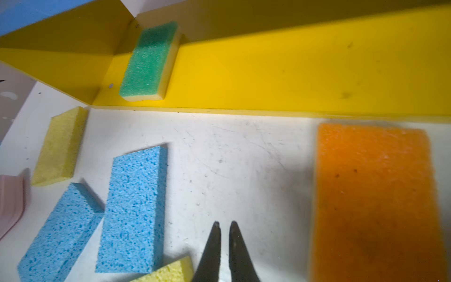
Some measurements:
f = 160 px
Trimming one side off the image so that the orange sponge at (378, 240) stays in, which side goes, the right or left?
left
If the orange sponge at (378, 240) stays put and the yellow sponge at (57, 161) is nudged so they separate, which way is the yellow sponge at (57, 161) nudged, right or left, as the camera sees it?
left
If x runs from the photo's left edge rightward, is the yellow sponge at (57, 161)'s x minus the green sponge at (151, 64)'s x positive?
no
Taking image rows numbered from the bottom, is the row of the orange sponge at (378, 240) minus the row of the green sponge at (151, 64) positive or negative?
negative
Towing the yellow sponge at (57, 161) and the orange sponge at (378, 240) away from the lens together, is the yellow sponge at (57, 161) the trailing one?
no
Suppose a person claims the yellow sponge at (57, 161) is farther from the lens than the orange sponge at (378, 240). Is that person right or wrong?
right
